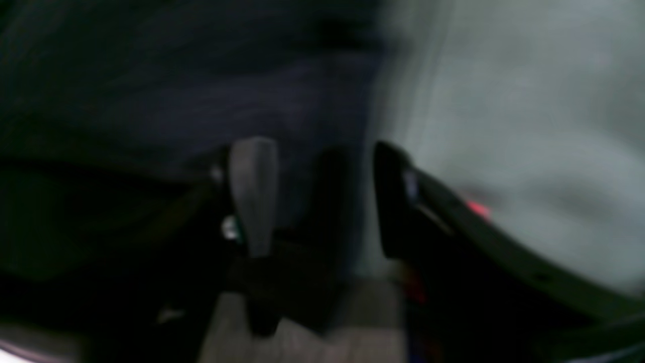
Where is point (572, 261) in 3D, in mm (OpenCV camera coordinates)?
(128, 41, 140)

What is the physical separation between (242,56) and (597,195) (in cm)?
18.6

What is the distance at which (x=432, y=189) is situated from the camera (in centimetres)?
7.9

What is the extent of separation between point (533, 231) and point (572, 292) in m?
0.113

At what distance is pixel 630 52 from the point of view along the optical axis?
0.127m

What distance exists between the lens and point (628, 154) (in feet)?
0.437

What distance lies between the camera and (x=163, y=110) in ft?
0.411

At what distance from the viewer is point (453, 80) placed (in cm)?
13.7

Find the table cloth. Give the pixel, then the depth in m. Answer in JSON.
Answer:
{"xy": [529, 100], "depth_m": 0.135}

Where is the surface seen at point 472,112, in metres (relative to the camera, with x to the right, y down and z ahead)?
(0.075, -0.035, 0.138)

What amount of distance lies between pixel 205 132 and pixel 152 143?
0.081ft

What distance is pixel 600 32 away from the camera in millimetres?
128

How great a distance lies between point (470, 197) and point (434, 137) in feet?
0.119

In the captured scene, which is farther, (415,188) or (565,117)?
(565,117)

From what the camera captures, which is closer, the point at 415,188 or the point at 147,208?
the point at 415,188

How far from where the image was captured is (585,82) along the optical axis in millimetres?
132

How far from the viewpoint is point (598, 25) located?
12.7cm

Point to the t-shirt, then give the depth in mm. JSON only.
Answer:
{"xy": [150, 100], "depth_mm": 126}
